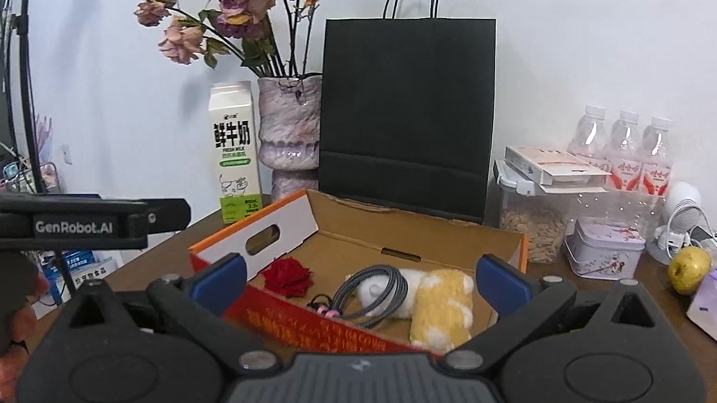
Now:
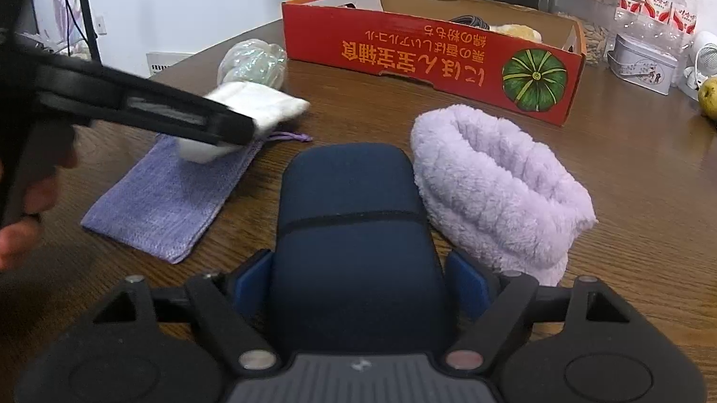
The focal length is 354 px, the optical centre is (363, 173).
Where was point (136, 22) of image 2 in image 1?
[96, 163]
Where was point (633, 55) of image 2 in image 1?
[593, 250]
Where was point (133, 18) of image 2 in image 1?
[93, 158]
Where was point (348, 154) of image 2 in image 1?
out of view
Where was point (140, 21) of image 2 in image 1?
[99, 162]
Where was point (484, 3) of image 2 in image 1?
[420, 217]
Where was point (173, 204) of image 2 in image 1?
out of view
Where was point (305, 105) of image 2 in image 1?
out of view
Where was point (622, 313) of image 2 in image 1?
on the gripper
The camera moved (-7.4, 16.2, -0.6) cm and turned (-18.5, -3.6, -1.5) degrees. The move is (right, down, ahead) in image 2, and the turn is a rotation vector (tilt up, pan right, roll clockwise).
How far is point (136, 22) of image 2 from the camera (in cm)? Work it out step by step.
Match in image 1: (96, 163)
Lens distortion: too large to triangulate
Estimated depth ≈ 101.1 cm
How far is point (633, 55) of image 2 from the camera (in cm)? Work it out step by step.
Match in image 1: (593, 250)
Lens distortion: too large to triangulate
Estimated depth ≈ 39.4 cm
